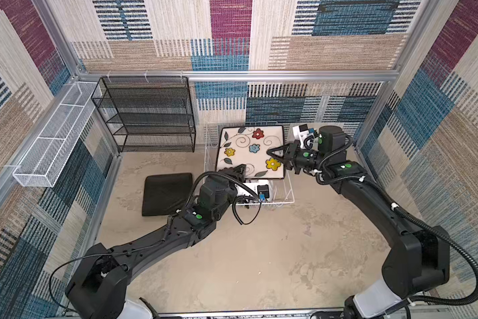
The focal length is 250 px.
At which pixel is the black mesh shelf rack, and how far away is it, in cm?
(146, 114), 111.7 cm
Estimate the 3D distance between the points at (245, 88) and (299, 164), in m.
0.464
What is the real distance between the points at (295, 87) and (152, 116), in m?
0.633
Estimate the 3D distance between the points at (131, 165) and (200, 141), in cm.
33.9
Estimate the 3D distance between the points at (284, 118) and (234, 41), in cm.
42.1
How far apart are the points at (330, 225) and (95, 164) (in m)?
0.995
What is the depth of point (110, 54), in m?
0.905
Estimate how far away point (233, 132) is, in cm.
86.0
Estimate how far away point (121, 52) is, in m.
0.897
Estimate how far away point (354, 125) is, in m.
1.193
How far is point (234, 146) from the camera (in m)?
0.830
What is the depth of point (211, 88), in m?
1.031
